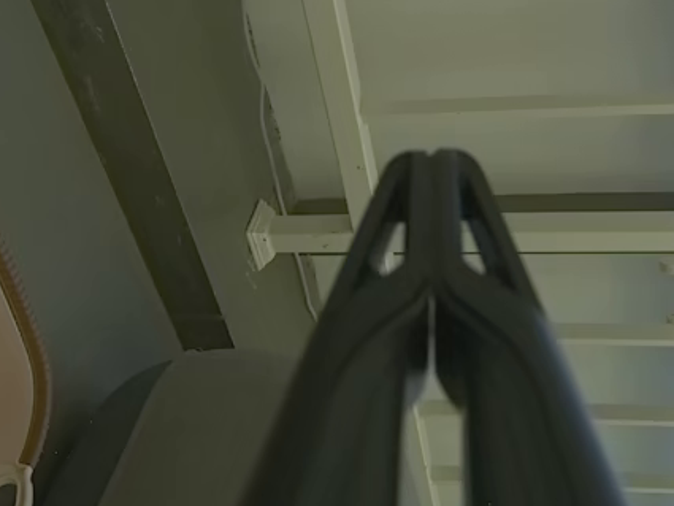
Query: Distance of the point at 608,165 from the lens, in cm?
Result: ~113.2 centimetres
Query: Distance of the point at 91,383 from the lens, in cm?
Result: ~84.6 centimetres
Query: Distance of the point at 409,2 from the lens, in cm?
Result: ~105.1 centimetres
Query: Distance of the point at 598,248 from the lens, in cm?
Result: ~99.6 centimetres
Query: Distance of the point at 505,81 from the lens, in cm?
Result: ~112.0 centimetres
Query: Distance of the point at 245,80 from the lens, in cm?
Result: ~105.6 centimetres
